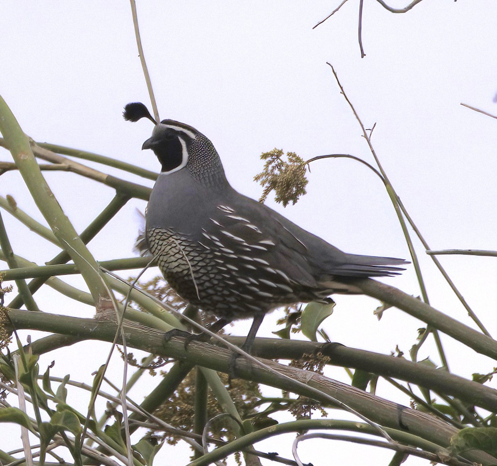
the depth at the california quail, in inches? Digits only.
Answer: 34.2
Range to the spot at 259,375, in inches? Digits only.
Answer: 26.9
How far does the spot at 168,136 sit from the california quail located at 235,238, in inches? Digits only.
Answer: 5.2
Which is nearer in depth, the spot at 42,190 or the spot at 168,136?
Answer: spot at 42,190
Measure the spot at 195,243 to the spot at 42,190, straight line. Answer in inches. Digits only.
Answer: 7.0
